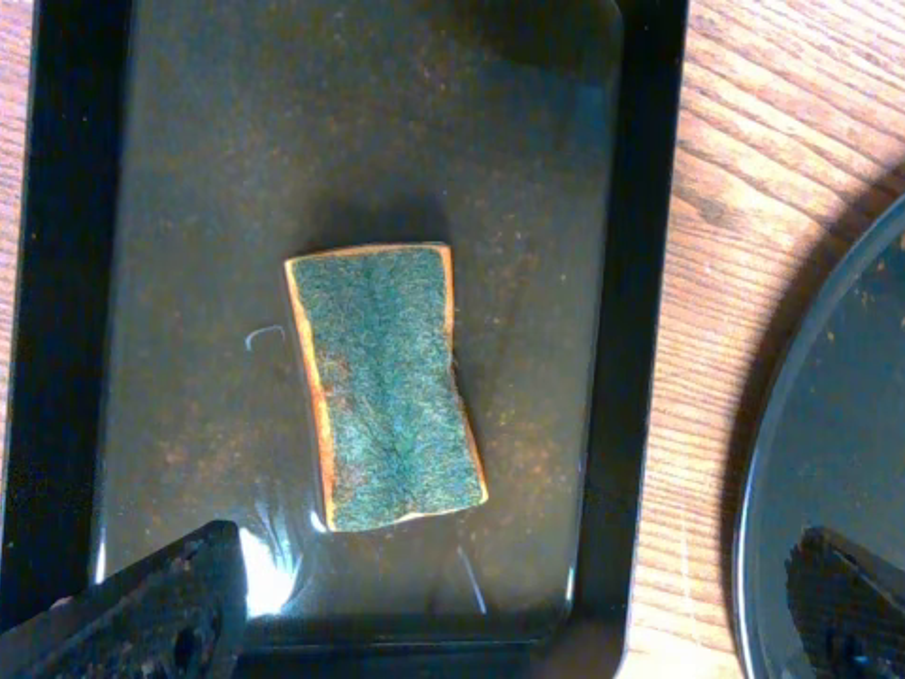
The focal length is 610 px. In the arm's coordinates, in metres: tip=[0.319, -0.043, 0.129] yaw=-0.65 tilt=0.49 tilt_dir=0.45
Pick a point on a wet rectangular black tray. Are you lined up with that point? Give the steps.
Wet rectangular black tray: pixel (82, 31)
Going straight down, the gripper lands at: (436, 435)
Error right in the picture: about -0.106 m
Error up in the picture: about 0.123 m
Picture right, in the arm's axes = (cos(yaw), sin(yaw)) = (cos(-0.65), sin(-0.65)) = (0.796, -0.605)
Picture up, in the arm's axes = (-sin(yaw), cos(yaw)) = (0.605, 0.796)
Move = error right * picture right + error up * picture up = -0.106 * (0.796, -0.605) + 0.123 * (0.605, 0.796) = (-0.010, 0.162) m
New position = tip + move = (0.319, -0.043) + (-0.010, 0.162) = (0.309, 0.119) m
Distance to move = sqrt((-0.010)^2 + 0.162^2) = 0.162 m
Lined up (within 0.02 m)? 0.162 >= 0.02, so no
